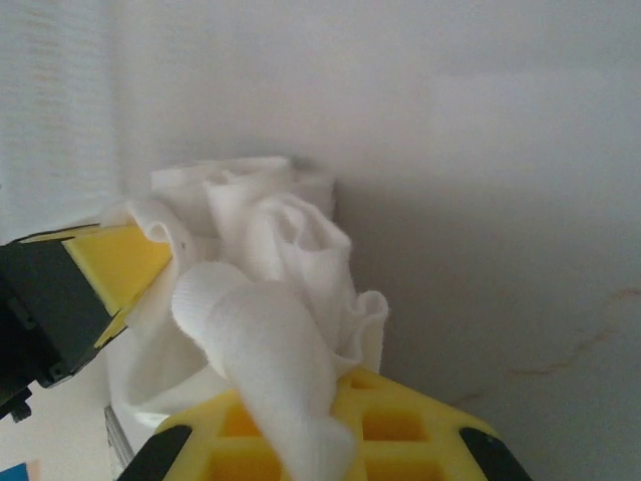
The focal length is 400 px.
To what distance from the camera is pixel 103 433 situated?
0.731 meters

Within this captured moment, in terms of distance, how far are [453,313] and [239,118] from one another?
154mm

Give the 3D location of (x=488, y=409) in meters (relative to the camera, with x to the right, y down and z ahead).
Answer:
(0.054, 0.054, 0.126)

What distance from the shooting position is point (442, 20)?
0.119 meters

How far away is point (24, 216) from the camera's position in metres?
0.338

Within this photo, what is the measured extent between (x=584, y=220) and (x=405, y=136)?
0.200ft

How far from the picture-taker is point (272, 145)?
19.7 cm

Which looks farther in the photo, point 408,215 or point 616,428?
point 408,215

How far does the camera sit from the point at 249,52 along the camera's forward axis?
0.201 meters

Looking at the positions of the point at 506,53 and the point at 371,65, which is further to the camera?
the point at 371,65

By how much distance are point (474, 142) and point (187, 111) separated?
0.692ft

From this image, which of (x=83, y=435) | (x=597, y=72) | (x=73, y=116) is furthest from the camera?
(x=83, y=435)

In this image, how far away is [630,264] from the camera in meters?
0.092

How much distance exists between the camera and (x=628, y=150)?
0.090 metres

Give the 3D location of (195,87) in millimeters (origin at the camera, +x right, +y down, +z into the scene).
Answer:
(-81, -99, 254)

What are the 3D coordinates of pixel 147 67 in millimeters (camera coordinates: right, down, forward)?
(-138, -138, 312)

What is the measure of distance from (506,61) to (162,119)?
0.267 meters

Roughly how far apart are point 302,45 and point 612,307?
0.148 metres

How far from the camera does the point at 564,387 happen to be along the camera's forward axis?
107 mm

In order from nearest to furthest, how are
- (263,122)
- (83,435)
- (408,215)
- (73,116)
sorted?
(408,215) < (263,122) < (73,116) < (83,435)

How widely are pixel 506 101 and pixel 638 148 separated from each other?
34 mm

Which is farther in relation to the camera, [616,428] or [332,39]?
[332,39]

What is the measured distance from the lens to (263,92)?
197 mm
